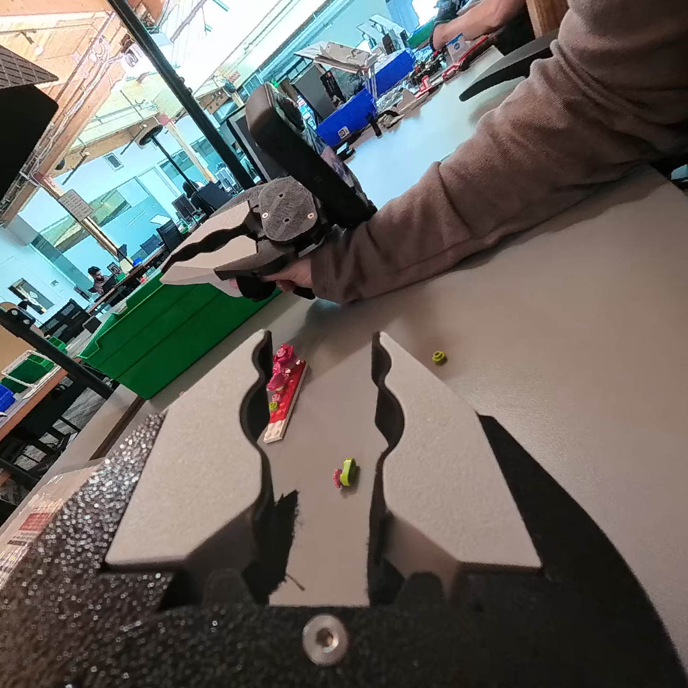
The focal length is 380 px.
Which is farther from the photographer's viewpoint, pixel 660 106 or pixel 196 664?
pixel 660 106

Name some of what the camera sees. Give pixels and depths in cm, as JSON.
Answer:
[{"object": "lime stud", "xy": [438, 357], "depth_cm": 23.3}, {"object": "grey table", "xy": [581, 411], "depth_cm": 16.3}]

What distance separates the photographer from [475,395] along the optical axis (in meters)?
0.20

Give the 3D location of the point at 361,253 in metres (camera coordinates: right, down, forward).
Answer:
(0.014, -0.074, 0.331)

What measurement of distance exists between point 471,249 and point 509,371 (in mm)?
133

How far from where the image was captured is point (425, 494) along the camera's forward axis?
7.3cm

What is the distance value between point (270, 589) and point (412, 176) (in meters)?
0.63

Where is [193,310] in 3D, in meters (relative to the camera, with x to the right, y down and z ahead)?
(-0.193, -0.039, 0.482)

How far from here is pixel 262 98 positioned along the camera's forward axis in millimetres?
255

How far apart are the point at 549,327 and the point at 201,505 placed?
0.648 ft

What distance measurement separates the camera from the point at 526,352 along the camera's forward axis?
0.671 ft

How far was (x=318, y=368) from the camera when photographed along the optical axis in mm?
313

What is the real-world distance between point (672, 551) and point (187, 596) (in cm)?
13.5

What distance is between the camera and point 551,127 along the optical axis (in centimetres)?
25.7

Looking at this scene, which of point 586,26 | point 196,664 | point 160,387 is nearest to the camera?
point 196,664

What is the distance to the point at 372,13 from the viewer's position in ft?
17.73

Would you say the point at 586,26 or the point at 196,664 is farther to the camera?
the point at 586,26

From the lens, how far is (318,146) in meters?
0.29
